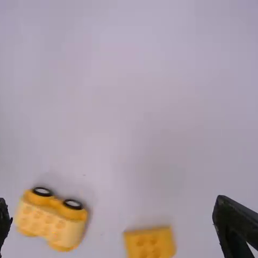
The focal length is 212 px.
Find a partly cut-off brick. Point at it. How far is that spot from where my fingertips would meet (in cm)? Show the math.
Where the fingertips would meet: pixel (111, 208), depth ≈ 9.5 cm
Partly cut-off brick: pixel (150, 244), depth ≈ 25.1 cm
Ahead = object depth - fingertip depth = 25.1 - 9.5 = 15.6 cm
Right of the fingertips ≈ 4.9 cm
Down from the fingertips ≈ 10.1 cm
Total distance = sqrt(ahead^2 + right^2 + down^2) = sqrt(15.6^2 + 4.9^2 + 10.1^2) = 19.2 cm
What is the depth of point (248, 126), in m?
0.259
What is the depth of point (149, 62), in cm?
29.0
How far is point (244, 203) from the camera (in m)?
0.253
